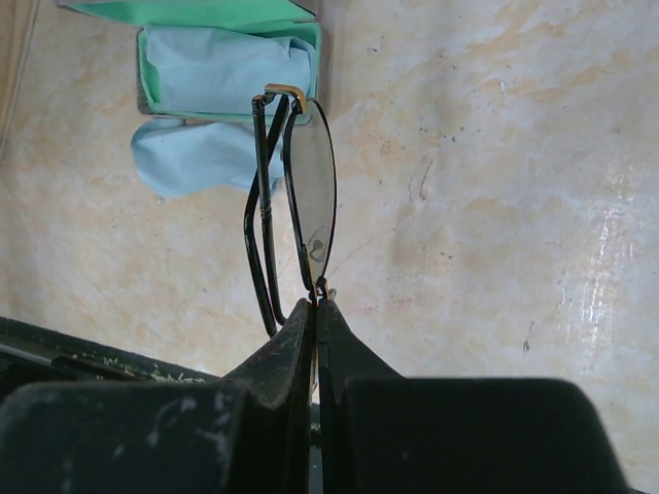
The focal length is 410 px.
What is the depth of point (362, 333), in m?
0.308
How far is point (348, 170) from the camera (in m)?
0.283
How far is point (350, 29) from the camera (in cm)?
26.1
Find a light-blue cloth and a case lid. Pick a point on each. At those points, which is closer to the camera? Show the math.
Light-blue cloth: at (181, 160), depth ~ 32.4 cm
Case lid: at (234, 18), depth ~ 25.8 cm
Depths: 25.8 < 32.4
Closer: case lid
